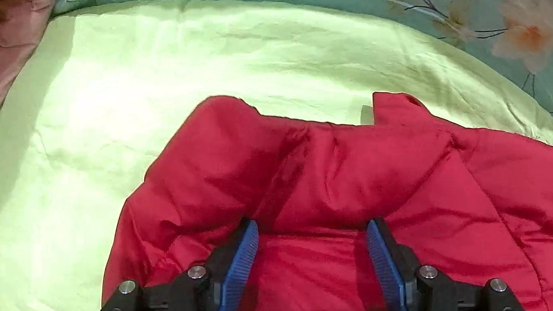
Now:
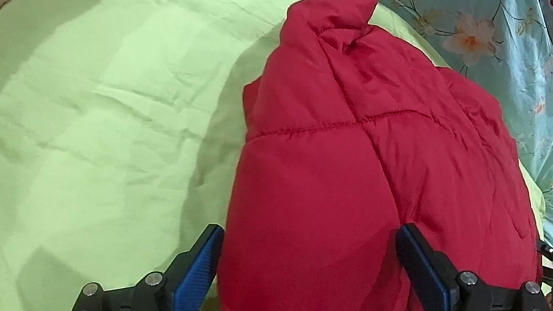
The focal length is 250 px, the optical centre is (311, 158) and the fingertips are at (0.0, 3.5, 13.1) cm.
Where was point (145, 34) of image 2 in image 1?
[45, 227]
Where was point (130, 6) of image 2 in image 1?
[35, 179]
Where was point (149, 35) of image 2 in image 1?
[47, 229]
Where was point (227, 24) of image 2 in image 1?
[115, 181]
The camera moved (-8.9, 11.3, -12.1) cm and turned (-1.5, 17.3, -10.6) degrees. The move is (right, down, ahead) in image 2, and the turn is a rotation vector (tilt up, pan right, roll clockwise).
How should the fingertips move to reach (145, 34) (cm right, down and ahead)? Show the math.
In image 1: (45, 227)
Lens distortion: too large to triangulate
Depth ~ 15.5 cm
Right of the camera ~ -13.8 cm
Down from the camera ~ -10.4 cm
Offset = (right, down, depth) - fingertips = (-13.8, -10.4, 15.5) - (0.0, 3.5, 13.1) = (-13.8, -13.9, 2.4) cm
Between the fingers? no
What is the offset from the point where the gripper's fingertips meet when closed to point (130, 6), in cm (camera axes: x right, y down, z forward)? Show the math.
In image 1: (35, 179)
Lens distortion: too large to triangulate
Depth ~ 15.3 cm
Right of the camera ~ -16.8 cm
Down from the camera ~ -14.1 cm
Offset = (right, down, depth) - fingertips = (-16.8, -14.1, 15.3) - (0.0, 3.5, 13.1) = (-16.8, -17.6, 2.2) cm
Between the fingers? no
